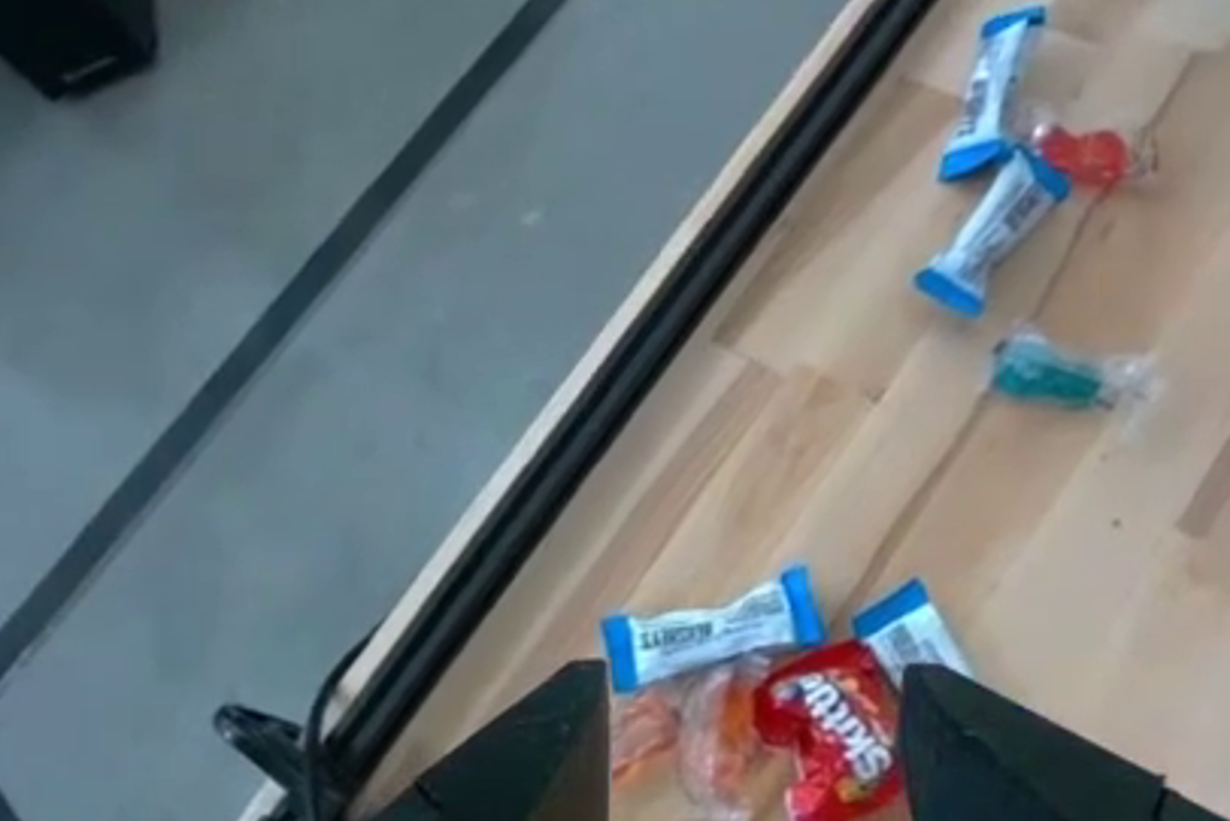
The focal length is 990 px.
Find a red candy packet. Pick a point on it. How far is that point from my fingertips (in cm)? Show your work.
Where the fingertips would meet: pixel (760, 705), depth ≈ 11.0 cm
Red candy packet: pixel (825, 707), depth ≈ 37.4 cm
Ahead = object depth - fingertip depth = 37.4 - 11.0 = 26.4 cm
Right of the fingertips ≈ 4.9 cm
Down from the fingertips ≈ 4.7 cm
Straight-line distance = √(ahead² + right² + down²) = √(26.4² + 4.9² + 4.7²) = 27.3 cm
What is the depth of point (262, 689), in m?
1.441
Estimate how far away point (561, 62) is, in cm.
170.9
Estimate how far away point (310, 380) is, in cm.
162.0
